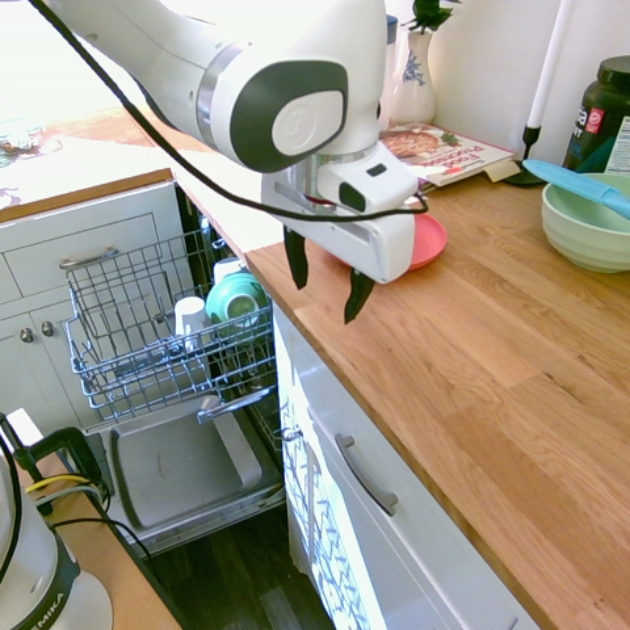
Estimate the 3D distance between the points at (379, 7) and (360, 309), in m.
0.316
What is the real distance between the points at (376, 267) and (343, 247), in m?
0.046
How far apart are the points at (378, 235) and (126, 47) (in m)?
0.269
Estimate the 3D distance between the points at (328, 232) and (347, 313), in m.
0.109
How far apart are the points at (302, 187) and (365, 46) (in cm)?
13.7
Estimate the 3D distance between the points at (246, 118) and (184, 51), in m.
0.102
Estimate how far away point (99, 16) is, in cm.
37.4
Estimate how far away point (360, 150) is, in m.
0.469
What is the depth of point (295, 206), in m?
0.574
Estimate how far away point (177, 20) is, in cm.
42.8
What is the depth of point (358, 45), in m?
0.406
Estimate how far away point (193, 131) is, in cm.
44.4
